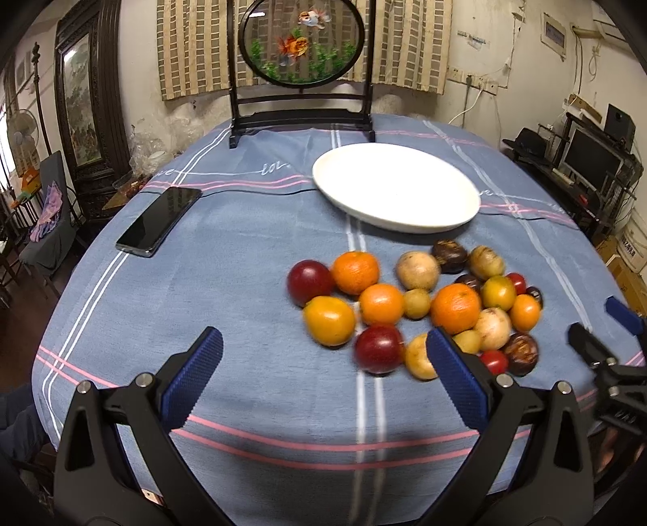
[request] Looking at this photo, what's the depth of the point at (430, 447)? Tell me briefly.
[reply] Somewhere near 4.7 inches.
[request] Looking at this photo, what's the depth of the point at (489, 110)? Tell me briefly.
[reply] Somewhere near 39.5 inches.
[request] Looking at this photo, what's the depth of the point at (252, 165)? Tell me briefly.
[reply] Somewhere near 17.0 inches.
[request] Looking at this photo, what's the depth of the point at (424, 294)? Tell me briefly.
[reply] Somewhere near 8.1 inches.
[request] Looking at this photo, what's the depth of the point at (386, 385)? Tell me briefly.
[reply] Somewhere near 6.5 inches.
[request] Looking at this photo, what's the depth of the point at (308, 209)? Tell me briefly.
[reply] Somewhere near 13.0 inches.
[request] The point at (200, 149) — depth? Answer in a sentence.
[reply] The depth is 19.2 inches.
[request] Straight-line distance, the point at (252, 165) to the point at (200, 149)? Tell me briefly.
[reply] About 7.0 inches.
